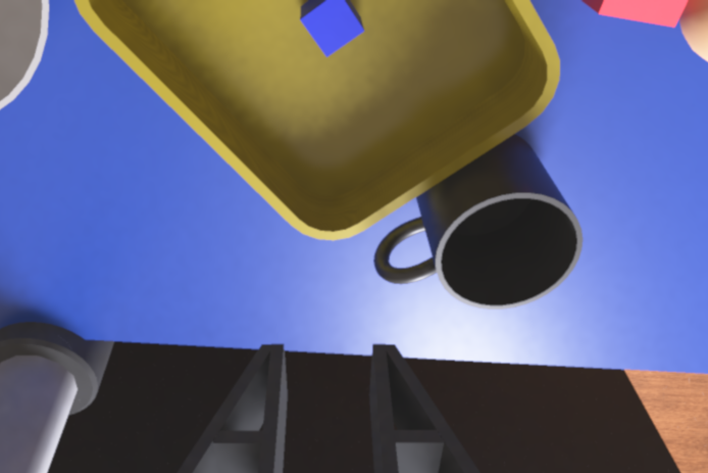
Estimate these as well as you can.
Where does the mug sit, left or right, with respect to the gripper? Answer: right
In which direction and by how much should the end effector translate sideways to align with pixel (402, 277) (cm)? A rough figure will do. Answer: right: 4 centimeters
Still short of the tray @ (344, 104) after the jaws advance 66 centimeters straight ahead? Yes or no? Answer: no
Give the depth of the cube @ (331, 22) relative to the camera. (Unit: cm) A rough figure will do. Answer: 31 centimeters
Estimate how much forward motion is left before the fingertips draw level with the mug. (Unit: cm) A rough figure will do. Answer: 26 centimeters
